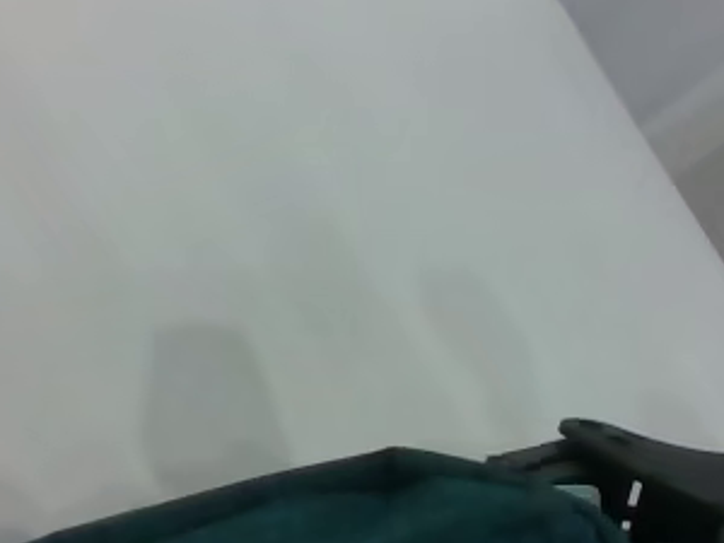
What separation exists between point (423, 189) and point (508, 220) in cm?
6.6

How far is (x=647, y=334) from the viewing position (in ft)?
2.596

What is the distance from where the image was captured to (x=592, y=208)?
2.713ft

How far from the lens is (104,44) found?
57.0 cm

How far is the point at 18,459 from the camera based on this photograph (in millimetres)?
423

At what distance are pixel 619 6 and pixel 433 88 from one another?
0.347m

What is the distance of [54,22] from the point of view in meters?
0.554

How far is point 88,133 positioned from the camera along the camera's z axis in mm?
533

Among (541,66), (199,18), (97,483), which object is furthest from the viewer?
(541,66)

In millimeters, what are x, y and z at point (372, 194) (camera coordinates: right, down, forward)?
(5, -34, 660)

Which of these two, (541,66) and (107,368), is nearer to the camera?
(107,368)

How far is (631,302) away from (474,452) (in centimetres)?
22.2

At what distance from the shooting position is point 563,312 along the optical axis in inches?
28.87

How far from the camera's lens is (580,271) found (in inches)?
30.43

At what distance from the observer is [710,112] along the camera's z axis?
1479mm

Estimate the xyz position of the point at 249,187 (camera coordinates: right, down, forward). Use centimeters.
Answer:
(-4.5, -3.4, 59.1)

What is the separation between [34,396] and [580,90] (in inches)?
21.03

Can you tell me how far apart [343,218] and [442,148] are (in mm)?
120

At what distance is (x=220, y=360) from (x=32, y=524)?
120mm

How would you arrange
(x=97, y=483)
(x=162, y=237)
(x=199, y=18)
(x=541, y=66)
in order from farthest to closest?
(x=541, y=66) → (x=199, y=18) → (x=162, y=237) → (x=97, y=483)

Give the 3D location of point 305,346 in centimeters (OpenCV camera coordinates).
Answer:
(-2.2, 2.8, 55.9)

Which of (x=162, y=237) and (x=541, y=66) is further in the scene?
(x=541, y=66)
